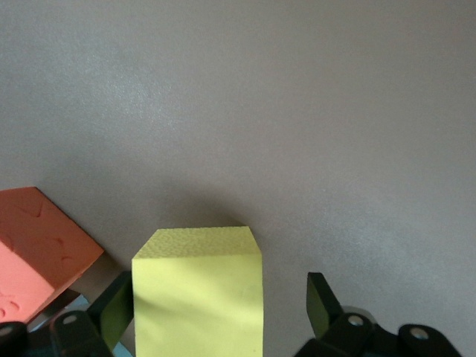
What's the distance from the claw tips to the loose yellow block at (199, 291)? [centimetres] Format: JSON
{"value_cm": 3.6}
